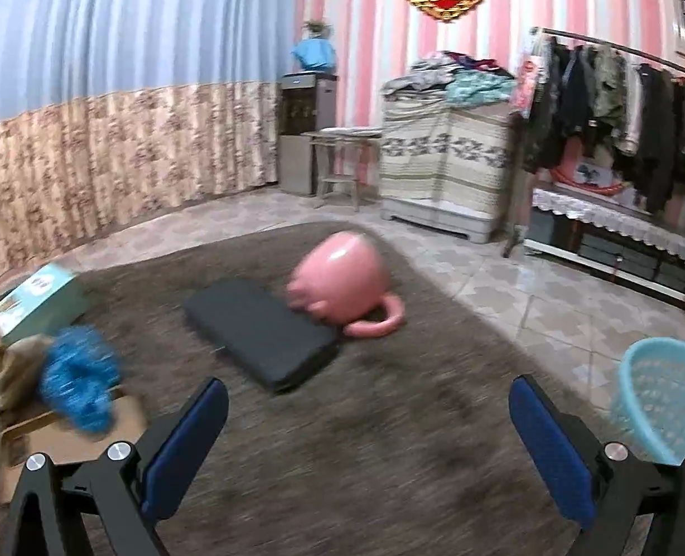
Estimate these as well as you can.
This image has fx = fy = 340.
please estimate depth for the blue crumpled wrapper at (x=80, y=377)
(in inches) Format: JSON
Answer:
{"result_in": 7.9}
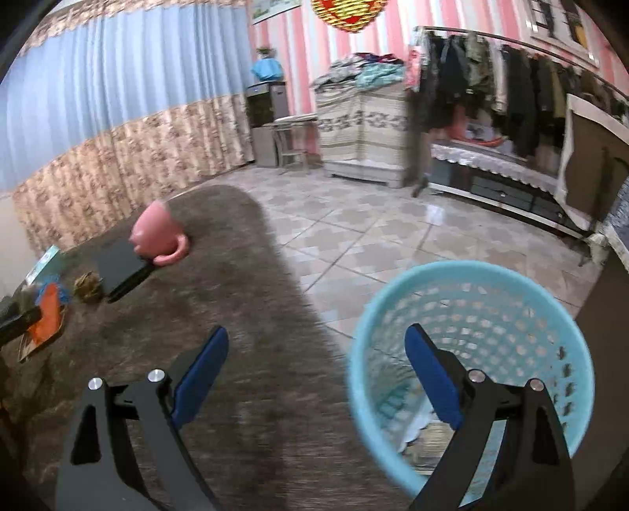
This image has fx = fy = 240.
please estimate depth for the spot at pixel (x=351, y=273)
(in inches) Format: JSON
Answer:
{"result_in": 40.0}
